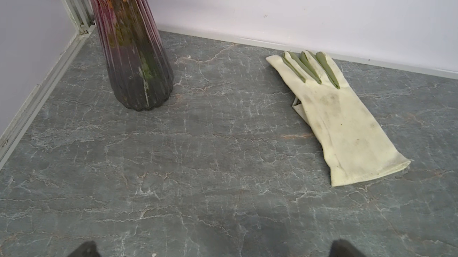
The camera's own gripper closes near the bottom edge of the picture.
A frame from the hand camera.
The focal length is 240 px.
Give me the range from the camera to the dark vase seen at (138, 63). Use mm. 333 mm
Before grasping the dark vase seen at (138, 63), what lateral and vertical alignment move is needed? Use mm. left 101 mm, up 8 mm
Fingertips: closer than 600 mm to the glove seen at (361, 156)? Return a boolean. true
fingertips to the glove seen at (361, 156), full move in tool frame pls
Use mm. right 233 mm, down 119 mm, forward 238 mm
